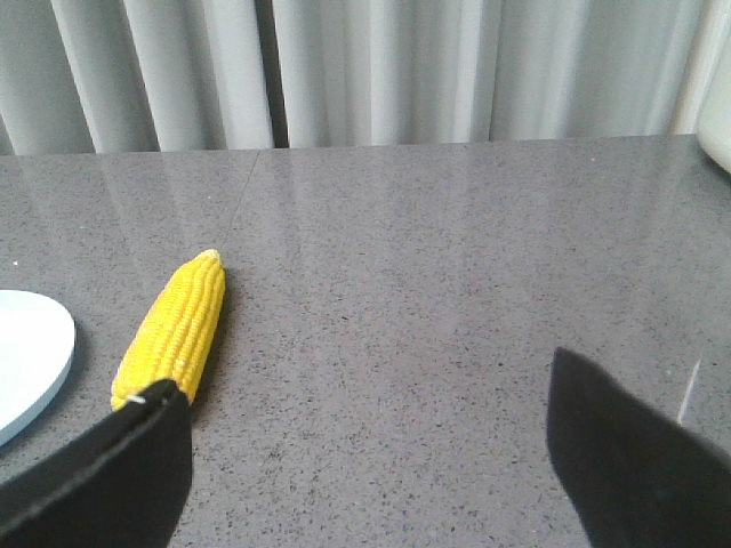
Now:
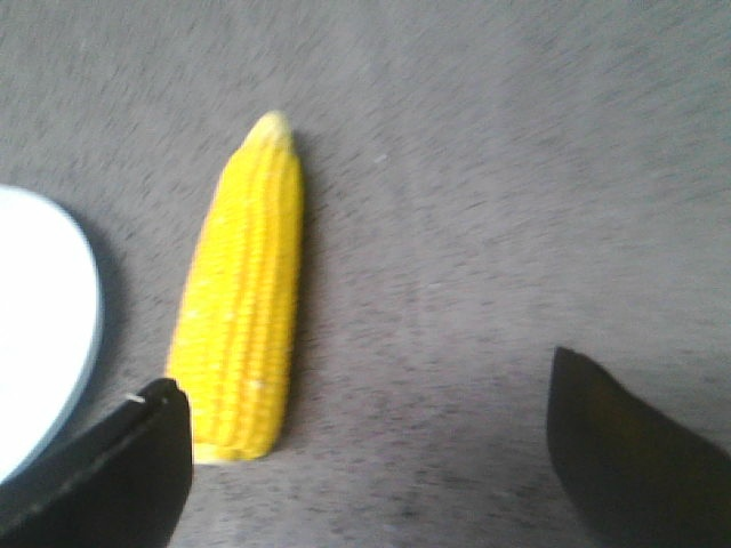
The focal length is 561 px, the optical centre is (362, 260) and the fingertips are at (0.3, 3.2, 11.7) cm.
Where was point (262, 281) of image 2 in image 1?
[193, 316]
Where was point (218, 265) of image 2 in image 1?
[167, 305]
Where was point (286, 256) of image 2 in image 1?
[211, 310]
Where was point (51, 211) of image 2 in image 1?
[49, 301]
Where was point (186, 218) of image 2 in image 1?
[141, 313]
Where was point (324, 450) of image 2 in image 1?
[221, 427]
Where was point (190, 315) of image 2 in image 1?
[144, 331]
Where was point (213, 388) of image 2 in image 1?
[154, 360]
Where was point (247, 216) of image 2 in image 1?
[189, 285]
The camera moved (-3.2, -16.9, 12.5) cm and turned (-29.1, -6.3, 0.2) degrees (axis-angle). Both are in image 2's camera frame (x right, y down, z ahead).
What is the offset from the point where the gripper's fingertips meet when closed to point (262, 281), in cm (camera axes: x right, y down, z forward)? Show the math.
Match in image 1: (193, 316)
Lens distortion: small
Without the rotation = (193, 316) rotated by (29.1, 6.3, -0.2) degrees = (248, 20)
Parallax in y = 20 - 281 = -261 px
Pixels from centre = 20 - 260 = -240 px
Depth = (focal length · move down - pixels from centre · move ahead) / parallax = (561 · (-16.9) - (-240) · 12.5) / (-261) = (-9480.9 - (-3000)) / (-261) = -6480.9 / (-261) = 24.8 cm
Right of the camera = (x - centre x) · depth / focal length = (262 - 362) · 24.8 / 561 = -4.4 cm
Down from the camera = (y - centre y) · depth / focal length = (281 - 260) · 24.8 / 561 = 0.9 cm
From the fingertips = (right, down, depth) - fingertips = (-4.4, 0.9, 24.8) - (0.3, 3.2, 11.7) = (-4.7, -2.3, 13.1) cm
Between the fingers? no
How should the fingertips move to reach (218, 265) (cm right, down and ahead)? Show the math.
Match in image 1: (167, 305)
Lens distortion: small
Without the rotation = (167, 305) rotated by (29.1, 6.3, -0.2) degrees = (220, 8)
Parallax in y = 8 - 265 = -257 px
Pixels from centre = 8 - 260 = -252 px
Depth = (focal length · move down - pixels from centre · move ahead) / parallax = (561 · (-16.9) - (-252) · 12.5) / (-257) = (-9480.9 - (-3150)) / (-257) = -6330.9 / (-257) = 24.6 cm
Right of the camera = (x - centre x) · depth / focal length = (218 - 362) · 24.6 / 561 = -6.3 cm
Down from the camera = (y - centre y) · depth / focal length = (265 - 260) · 24.6 / 561 = 0.2 cm
From the fingertips = (right, down, depth) - fingertips = (-6.3, 0.2, 24.6) - (0.3, 3.2, 11.7) = (-6.6, -3.0, 12.9) cm
Between the fingers? no
